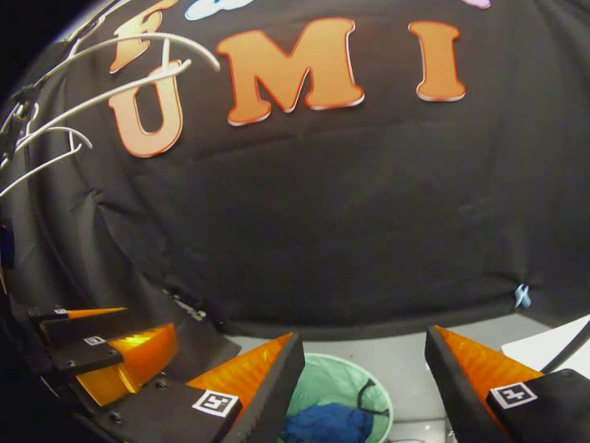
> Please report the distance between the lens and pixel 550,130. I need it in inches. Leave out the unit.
18.8
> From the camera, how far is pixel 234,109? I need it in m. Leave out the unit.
0.653
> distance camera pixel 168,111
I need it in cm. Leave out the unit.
65.1
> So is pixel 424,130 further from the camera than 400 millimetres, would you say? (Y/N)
Y.
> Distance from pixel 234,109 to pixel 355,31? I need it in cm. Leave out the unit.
41.2
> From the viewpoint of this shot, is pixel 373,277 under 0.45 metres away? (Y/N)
N.
